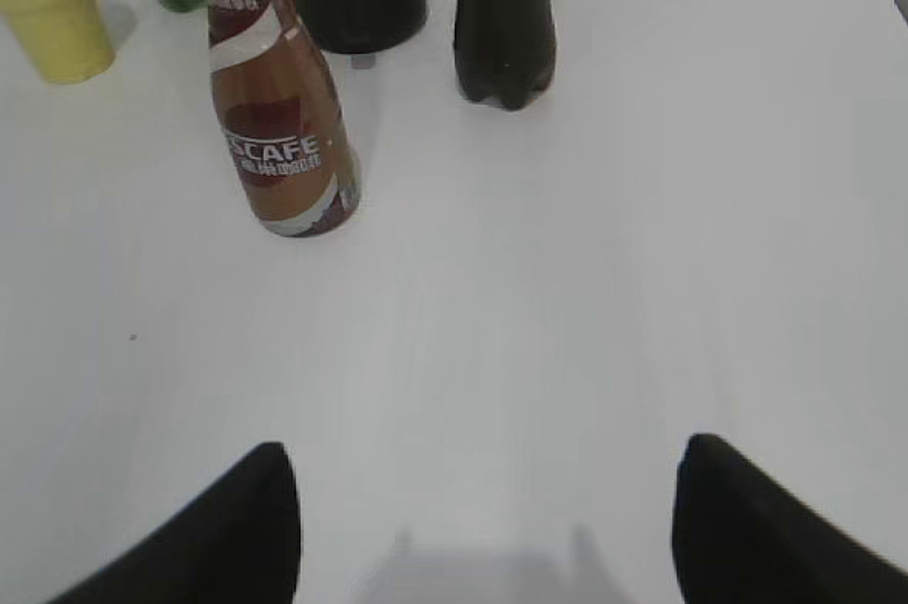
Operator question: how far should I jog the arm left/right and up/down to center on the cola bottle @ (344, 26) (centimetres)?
left by 7.8 centimeters and up by 5.7 centimeters

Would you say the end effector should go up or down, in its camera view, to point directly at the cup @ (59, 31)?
up

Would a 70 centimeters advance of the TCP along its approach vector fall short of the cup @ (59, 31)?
no

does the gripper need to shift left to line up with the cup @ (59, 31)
yes

